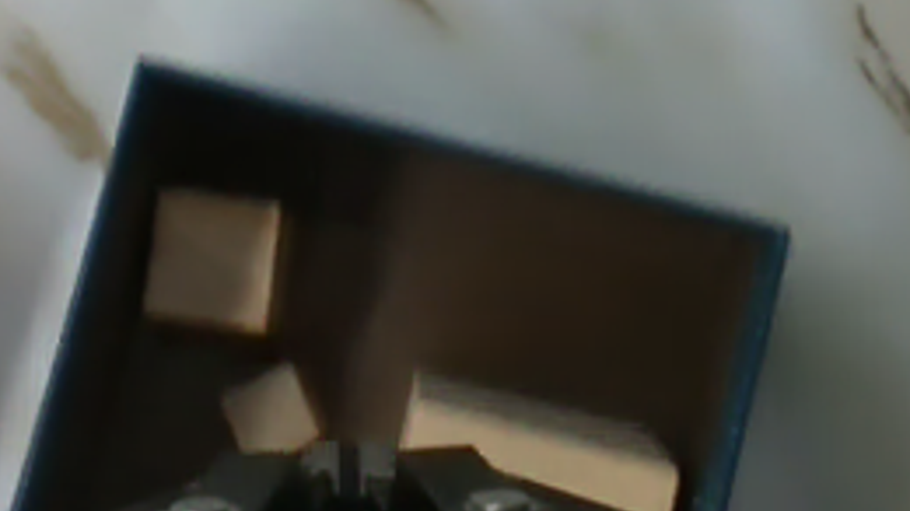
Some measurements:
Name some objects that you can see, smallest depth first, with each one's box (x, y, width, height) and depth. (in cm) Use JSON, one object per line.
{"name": "wooden block", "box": [144, 189, 136, 147], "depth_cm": 38.3}
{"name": "wooden block", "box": [224, 364, 98, 88], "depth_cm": 38.9}

